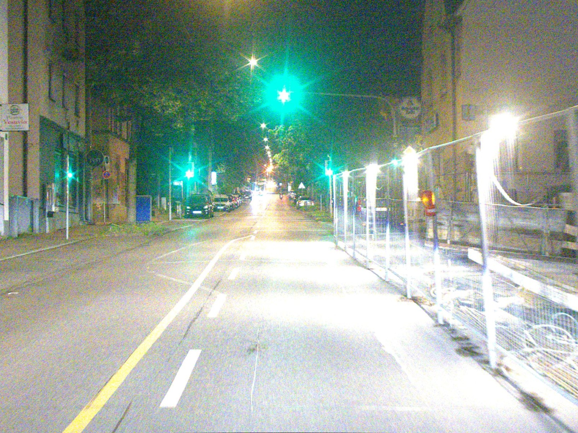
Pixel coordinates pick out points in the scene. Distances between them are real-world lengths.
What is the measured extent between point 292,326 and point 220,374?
3661mm

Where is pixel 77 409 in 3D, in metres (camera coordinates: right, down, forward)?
(-1.49, 1.36, 8.74)

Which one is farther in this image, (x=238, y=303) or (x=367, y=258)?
(x=367, y=258)

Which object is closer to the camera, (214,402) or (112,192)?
(214,402)

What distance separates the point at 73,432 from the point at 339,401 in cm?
219

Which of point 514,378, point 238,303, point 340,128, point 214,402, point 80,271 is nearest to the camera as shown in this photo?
point 214,402

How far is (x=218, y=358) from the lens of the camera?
1137 cm

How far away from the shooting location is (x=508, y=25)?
42.7m

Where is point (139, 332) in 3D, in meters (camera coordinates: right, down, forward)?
(-1.64, 1.26, 13.58)

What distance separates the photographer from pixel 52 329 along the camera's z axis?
45.8 feet

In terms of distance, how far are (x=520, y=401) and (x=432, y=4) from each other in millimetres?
45212

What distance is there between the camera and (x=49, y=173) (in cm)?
4432

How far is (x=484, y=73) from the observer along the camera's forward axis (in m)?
42.7

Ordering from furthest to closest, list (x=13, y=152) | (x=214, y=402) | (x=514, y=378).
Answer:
(x=13, y=152)
(x=514, y=378)
(x=214, y=402)

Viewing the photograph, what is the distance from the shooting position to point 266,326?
1405 cm

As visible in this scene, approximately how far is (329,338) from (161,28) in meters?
31.4

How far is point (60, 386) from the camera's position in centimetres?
982

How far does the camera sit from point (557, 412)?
8641 millimetres

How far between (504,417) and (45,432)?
313 cm

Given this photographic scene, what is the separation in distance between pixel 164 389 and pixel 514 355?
111 inches

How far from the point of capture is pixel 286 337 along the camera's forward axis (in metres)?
13.0

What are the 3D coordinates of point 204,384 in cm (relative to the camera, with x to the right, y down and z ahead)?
(-67, 132, 980)

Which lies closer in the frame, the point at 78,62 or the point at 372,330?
the point at 372,330
